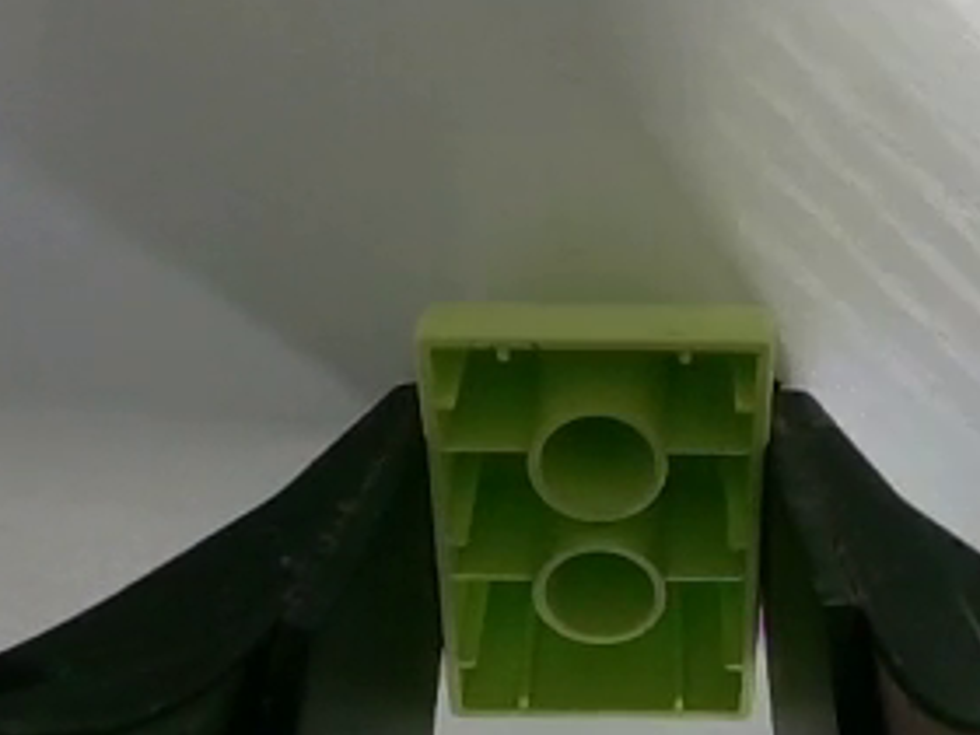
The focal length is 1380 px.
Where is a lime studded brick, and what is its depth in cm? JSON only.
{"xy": [596, 428], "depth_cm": 13.6}
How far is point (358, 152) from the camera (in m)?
0.14
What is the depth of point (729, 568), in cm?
13.7
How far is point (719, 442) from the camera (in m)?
0.13
